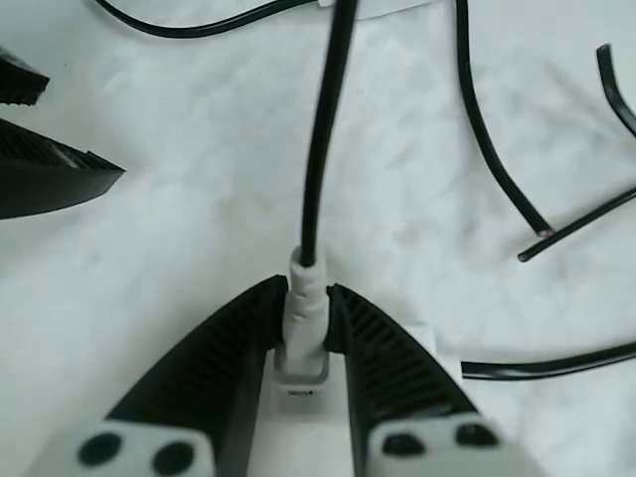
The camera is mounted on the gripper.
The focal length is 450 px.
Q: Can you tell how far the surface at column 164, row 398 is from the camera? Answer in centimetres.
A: ~8.5 cm.
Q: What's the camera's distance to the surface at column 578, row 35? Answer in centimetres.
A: ~19.1 cm.
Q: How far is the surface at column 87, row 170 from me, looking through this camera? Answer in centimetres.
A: ~12.6 cm.
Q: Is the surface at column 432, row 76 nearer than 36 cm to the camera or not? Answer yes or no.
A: Yes.
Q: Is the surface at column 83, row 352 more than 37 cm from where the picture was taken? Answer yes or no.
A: No.
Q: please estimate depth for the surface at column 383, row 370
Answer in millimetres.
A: ~96 mm.
